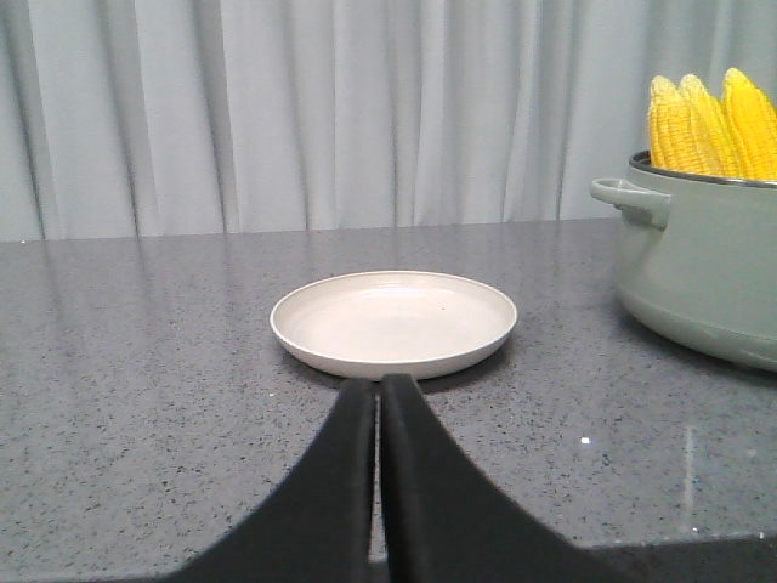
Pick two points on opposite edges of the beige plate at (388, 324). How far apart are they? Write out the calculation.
Actual size ≈ 18.7 cm
Opposite edges: (272, 328), (515, 321)
Size in pixels = √((515 − 272)² + (328 − 321)²) = 243 px
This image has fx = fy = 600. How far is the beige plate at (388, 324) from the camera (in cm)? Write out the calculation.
Distance from the camera = focal length × actual size / size in pixels = 600 × 18.7 / 243 = 46.2 cm
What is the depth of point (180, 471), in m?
0.340
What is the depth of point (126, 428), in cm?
38.5
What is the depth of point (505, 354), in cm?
46.7
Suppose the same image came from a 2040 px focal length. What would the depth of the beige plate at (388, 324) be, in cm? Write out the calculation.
Distance from the camera = focal length × actual size / size in pixels = 2040 × 18.7 / 243 = 157.0 cm
